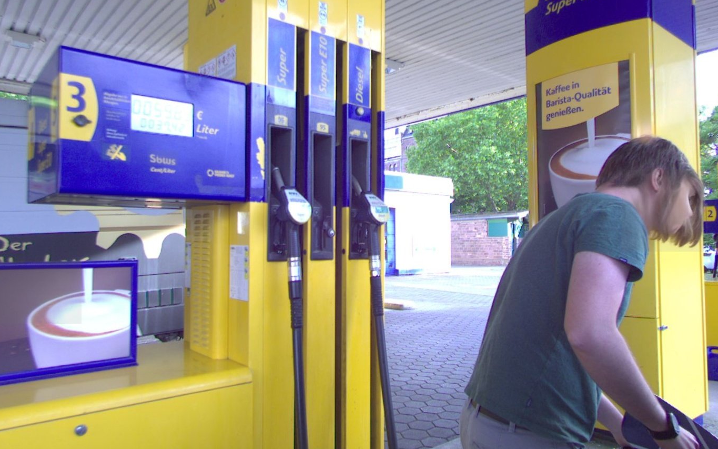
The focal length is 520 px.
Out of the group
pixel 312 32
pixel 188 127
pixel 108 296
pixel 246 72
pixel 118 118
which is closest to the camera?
pixel 118 118

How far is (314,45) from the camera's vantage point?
154 centimetres

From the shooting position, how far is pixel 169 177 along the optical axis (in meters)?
1.20

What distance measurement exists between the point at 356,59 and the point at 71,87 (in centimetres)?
100

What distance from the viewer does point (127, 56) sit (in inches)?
47.9

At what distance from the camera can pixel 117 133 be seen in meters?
1.21

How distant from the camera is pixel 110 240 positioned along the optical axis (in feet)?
15.8

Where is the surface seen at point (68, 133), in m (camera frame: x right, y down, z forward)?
(-0.74, -0.22, 1.31)

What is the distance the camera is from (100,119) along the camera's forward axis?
134 cm

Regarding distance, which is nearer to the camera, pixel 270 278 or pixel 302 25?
pixel 302 25

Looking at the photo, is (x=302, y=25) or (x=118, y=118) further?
(x=302, y=25)

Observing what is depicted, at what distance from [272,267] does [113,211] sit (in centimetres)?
1589

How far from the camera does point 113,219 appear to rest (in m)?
4.90

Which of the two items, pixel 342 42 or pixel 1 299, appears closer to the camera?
pixel 342 42

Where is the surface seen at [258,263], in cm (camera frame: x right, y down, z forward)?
(-421, 157, 2189)

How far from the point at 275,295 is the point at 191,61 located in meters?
13.3

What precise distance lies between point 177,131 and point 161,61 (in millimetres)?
167

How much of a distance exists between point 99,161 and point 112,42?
0.94ft

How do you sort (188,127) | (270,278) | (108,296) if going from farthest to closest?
(270,278)
(108,296)
(188,127)

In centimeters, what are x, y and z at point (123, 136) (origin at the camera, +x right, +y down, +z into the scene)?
(-55, -20, 121)

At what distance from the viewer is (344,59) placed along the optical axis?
1.63 m

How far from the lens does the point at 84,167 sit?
1308mm

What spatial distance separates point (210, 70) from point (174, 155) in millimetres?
253
